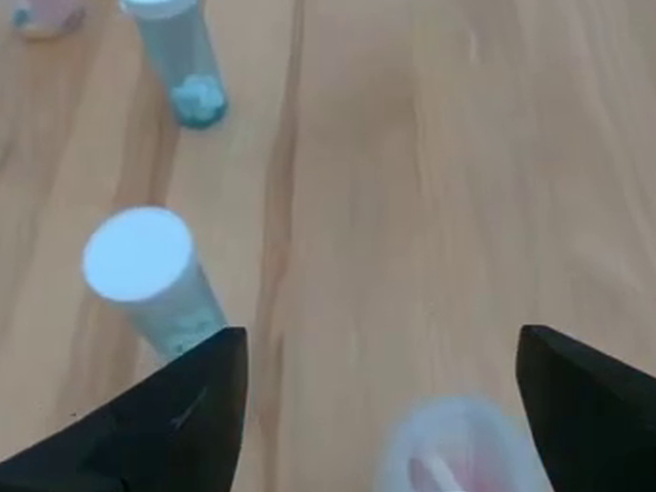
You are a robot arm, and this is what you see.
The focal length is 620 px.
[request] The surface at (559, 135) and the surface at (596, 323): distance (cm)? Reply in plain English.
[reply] Measured in 3D, the distance from the surface at (559, 135) to the surface at (596, 323) is 7.6 centimetres.
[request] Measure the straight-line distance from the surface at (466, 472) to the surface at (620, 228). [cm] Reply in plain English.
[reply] Taking depth into account, the surface at (466, 472) and the surface at (620, 228) are 10.1 centimetres apart.
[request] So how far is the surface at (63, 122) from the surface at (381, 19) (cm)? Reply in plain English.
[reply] In the real scene, the surface at (63, 122) and the surface at (381, 19) are separated by 14.3 centimetres, point to point.
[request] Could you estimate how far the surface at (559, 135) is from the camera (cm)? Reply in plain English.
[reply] Looking through the camera, the surface at (559, 135) is about 23.0 centimetres away.
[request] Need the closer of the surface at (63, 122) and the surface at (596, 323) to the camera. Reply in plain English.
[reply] Of the surface at (63, 122) and the surface at (596, 323), the camera is closer to the surface at (596, 323).
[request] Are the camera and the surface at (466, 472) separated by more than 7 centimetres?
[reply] yes
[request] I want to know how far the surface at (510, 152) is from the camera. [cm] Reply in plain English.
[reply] From the lens, the surface at (510, 152) is about 22.8 centimetres away.
